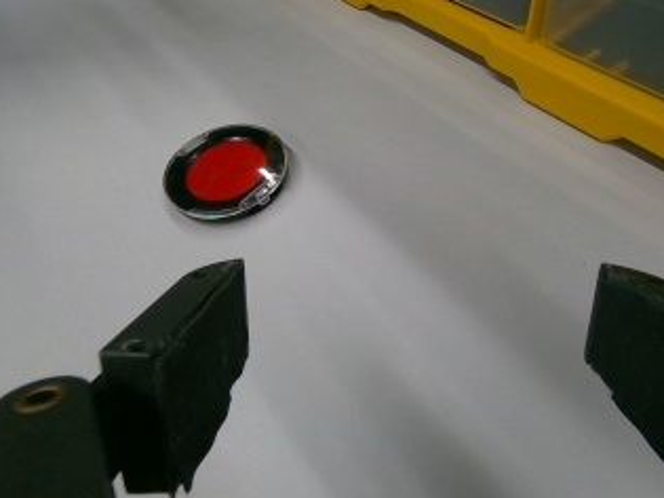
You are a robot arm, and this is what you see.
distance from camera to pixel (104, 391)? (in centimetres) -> 6.6
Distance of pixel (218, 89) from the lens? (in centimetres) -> 28.6
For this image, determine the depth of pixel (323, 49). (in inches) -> 11.5
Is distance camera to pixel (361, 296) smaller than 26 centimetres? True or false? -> true
